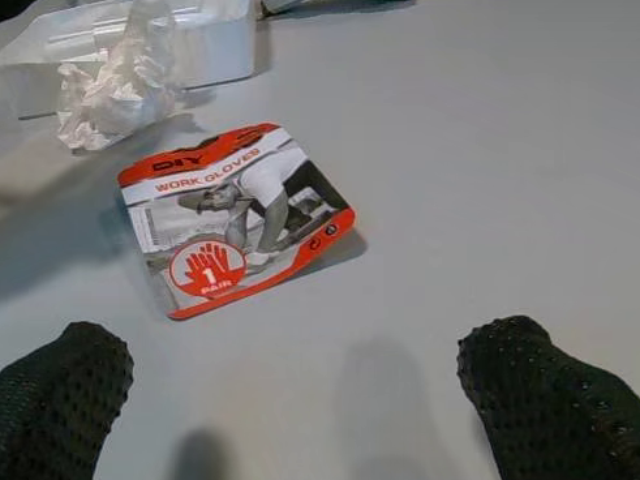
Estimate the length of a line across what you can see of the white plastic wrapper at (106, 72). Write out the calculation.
True size: about 6.0 cm
Edge pixels: (61, 73), (174, 71)
Apparent size = sqrt((174 - 61)^2 + (73 - 71)^2) = 113 px
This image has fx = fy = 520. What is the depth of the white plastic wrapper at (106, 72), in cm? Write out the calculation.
Depth = focal length * true size / apparent size = 520 * 6.0 / 113 = 27.6 cm
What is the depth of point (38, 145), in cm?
27.4
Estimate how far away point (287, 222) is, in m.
0.183
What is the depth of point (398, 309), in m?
0.159
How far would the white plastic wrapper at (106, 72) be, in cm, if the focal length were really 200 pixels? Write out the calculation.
Depth = focal length * true size / apparent size = 200 * 6.0 / 113 = 10.6 cm
